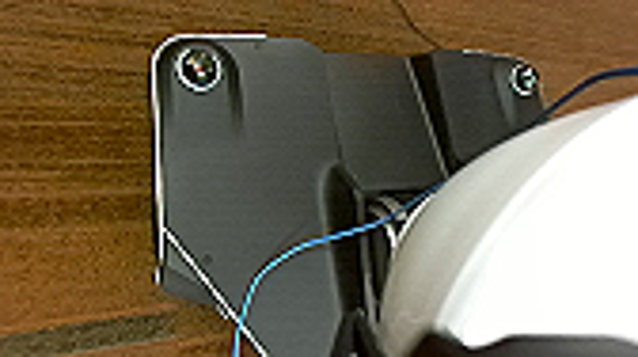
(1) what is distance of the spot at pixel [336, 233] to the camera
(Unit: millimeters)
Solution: 426
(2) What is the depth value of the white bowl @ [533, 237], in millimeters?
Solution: 110
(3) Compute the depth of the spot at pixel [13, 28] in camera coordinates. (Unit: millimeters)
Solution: 508
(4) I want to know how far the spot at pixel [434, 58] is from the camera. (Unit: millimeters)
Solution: 569
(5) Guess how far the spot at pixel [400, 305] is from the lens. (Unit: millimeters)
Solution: 131
